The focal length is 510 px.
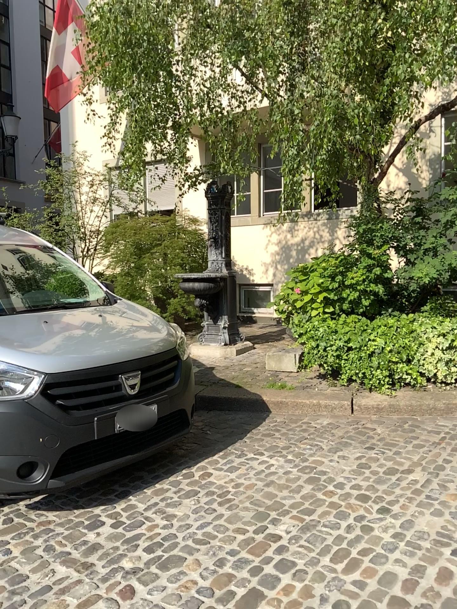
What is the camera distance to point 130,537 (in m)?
2.46

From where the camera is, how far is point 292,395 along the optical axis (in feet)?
15.5

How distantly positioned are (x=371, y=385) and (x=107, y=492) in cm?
266

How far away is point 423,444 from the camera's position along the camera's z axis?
3.45 meters

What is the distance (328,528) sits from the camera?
2480 millimetres

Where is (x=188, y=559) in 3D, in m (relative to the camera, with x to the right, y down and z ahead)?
(-0.19, 1.15, 2.27)

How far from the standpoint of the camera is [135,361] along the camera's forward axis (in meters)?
2.97

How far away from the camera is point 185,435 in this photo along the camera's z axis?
12.6 feet

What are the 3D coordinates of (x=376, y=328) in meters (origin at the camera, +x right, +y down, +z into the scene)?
(1.34, 0.23, 4.64)

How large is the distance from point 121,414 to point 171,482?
56 cm

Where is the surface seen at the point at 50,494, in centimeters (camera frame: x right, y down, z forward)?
(-103, 110, 290)

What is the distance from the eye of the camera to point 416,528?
2441 mm

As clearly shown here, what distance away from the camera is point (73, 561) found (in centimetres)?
229

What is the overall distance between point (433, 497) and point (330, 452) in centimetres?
80

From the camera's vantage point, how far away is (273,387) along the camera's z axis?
16.3 feet

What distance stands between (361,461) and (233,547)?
1.22 metres
